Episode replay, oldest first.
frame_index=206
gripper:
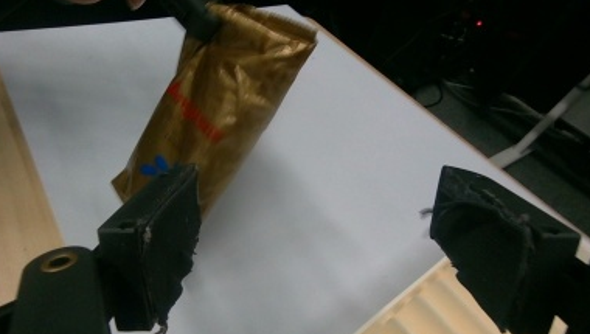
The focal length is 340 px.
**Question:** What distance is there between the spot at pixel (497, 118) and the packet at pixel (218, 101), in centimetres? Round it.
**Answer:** 198

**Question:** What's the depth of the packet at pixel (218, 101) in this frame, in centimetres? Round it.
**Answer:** 21

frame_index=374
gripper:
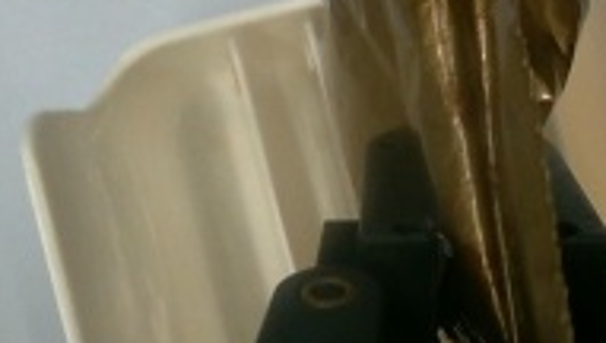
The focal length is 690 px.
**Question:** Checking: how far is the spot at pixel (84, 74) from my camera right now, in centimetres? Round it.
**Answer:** 23

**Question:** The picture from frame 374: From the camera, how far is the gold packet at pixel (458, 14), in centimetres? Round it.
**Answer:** 7

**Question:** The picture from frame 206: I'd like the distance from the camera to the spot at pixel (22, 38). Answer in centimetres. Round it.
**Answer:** 43

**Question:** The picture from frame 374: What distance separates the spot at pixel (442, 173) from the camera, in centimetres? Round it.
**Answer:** 8

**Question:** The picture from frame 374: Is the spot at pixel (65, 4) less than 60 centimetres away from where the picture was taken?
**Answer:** yes

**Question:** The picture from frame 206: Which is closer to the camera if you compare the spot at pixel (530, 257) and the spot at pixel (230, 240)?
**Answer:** spot at pixel (530, 257)

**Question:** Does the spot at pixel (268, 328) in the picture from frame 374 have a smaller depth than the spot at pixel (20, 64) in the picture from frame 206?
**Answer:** yes

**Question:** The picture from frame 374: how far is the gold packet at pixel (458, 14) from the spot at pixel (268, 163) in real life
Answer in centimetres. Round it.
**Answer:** 16

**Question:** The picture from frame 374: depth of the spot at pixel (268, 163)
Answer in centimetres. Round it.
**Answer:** 23

